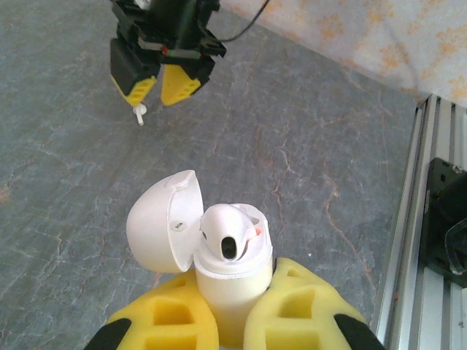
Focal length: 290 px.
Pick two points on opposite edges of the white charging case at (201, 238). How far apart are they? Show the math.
Physical size: about 4.1 cm
Opposite edges: (149, 188), (260, 296)
Size in pixels = sqrt((260 - 149)^2 + (296 - 188)^2) = 155 px
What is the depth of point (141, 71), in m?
0.270
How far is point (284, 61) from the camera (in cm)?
53.6
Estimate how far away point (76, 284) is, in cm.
23.9
